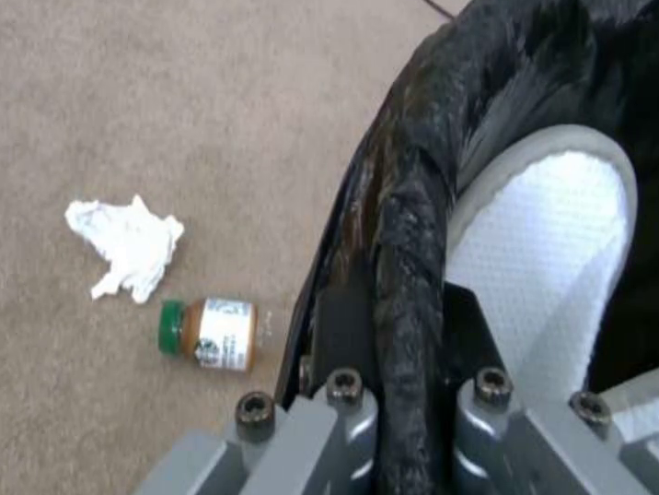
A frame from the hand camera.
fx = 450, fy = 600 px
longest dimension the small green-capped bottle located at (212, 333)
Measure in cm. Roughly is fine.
I'd say 9 centimetres.
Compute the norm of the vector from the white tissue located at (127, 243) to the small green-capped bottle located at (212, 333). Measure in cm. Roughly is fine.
They're about 13 centimetres apart.
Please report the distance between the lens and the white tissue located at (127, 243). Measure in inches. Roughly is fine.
The white tissue located at (127, 243) sits about 19 inches away.
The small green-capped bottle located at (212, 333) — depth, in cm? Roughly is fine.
The depth is 43 centimetres.
